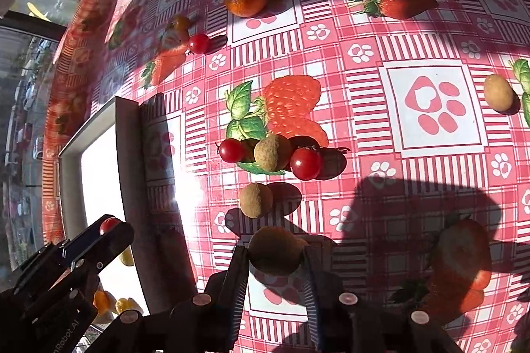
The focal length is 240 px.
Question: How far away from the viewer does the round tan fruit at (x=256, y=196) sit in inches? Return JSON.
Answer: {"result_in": 6.6}

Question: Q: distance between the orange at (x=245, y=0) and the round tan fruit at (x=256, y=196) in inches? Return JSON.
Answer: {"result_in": 6.7}

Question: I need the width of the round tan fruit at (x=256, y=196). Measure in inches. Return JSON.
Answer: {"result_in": 0.9}

